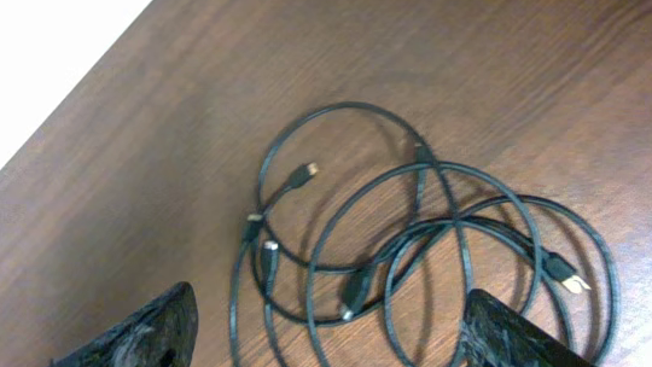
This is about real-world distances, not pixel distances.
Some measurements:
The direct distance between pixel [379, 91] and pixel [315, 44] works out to 8.7 cm.
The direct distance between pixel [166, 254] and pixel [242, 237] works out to 9.2 cm.
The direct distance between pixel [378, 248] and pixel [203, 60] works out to 28.1 cm.
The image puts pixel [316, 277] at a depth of 34.7 cm.
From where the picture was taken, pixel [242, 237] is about 37.8 cm away.
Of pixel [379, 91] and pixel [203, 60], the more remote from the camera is pixel [203, 60].
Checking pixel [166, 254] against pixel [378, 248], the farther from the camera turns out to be pixel [166, 254].
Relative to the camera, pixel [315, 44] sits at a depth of 38.6 cm.
